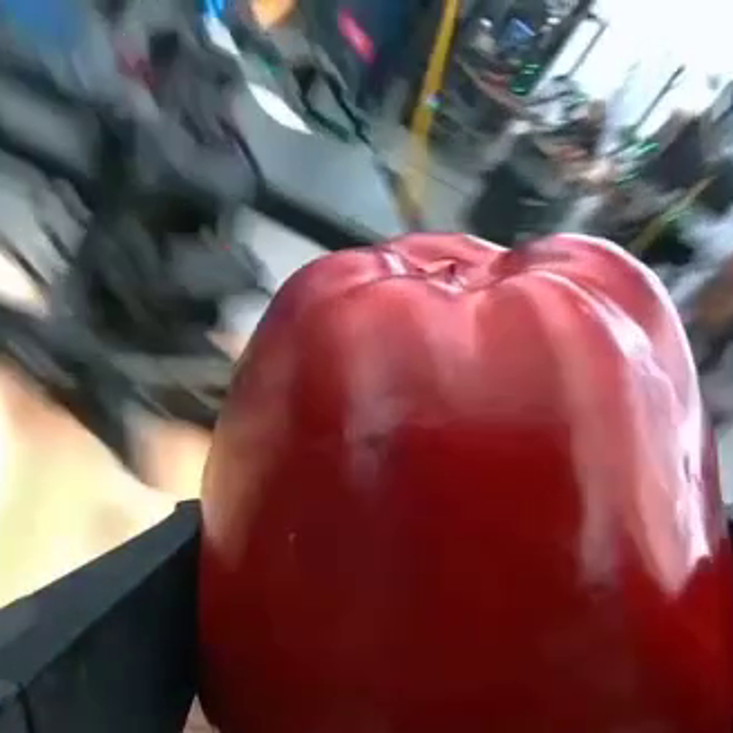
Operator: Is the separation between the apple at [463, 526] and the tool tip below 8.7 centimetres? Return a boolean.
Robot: true
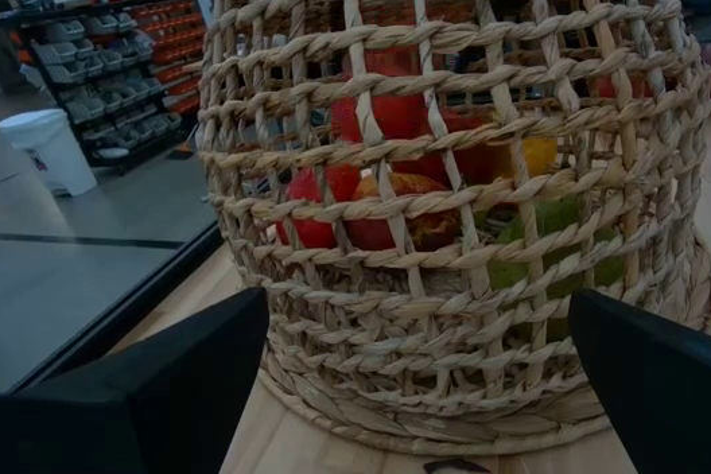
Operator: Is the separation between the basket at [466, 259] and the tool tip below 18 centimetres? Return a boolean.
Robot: true
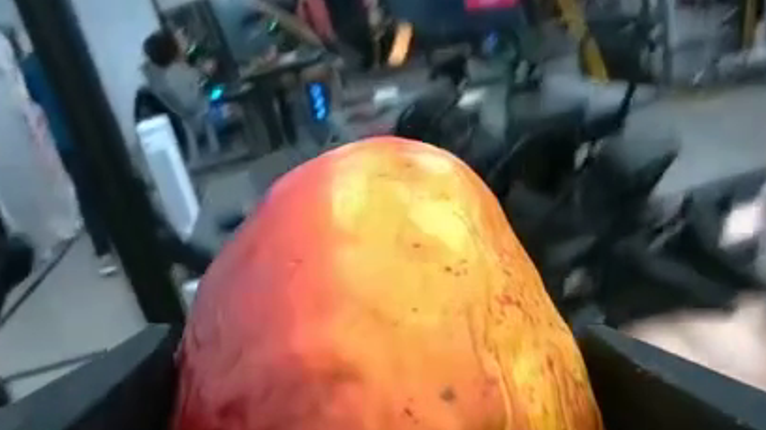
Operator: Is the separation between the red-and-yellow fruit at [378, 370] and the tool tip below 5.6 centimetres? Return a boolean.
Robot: true
